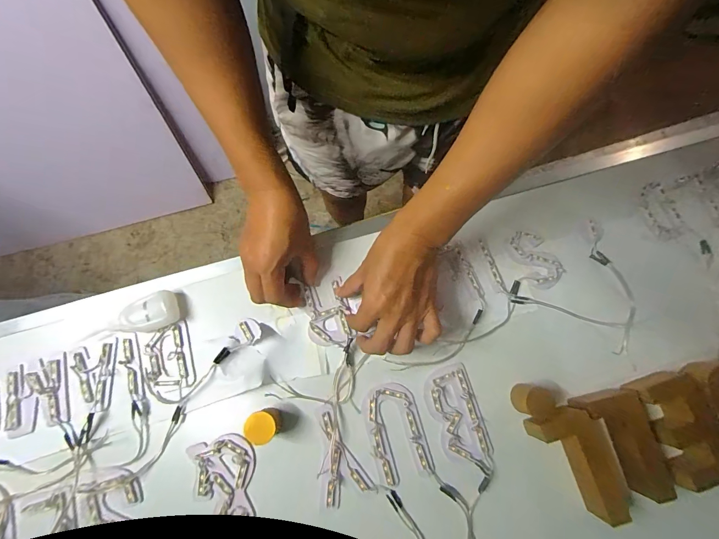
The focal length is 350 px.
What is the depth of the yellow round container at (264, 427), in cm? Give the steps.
Endpoints: (242, 427), (280, 427)
True span ≈ 4.2 cm
Apparent span = 280 - 242 = 38 px
Distance from the camera = focal length · true span / apparent span = 350 · 4.2 / 38 = 38.7 cm
